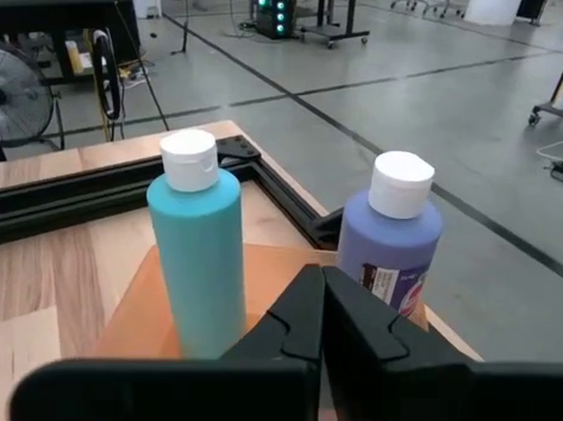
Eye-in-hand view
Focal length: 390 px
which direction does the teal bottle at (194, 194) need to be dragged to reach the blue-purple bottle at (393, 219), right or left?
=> right
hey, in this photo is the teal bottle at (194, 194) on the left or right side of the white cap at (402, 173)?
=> left
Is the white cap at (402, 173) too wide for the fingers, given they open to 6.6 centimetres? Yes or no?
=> no
